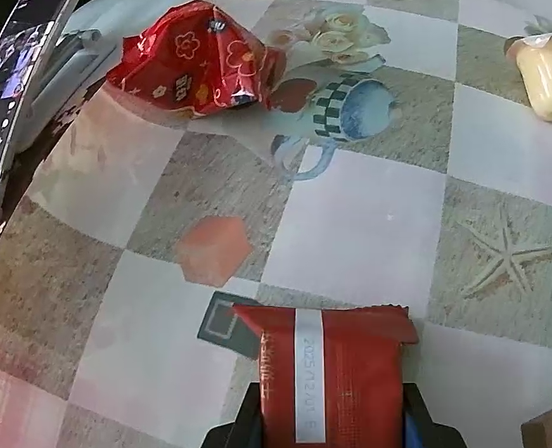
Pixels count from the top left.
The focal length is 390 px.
The surface at (269, 52) has a depth from the camera of 0.204 metres.
Out of the surface at (426, 374) and the surface at (45, 127), closest to the camera is the surface at (426, 374).
From the lens, the surface at (27, 332) is about 0.129 metres away.
From the lens, the surface at (152, 112) is about 0.190 metres away.
The camera is separated from the surface at (251, 301) by 0.140 metres.
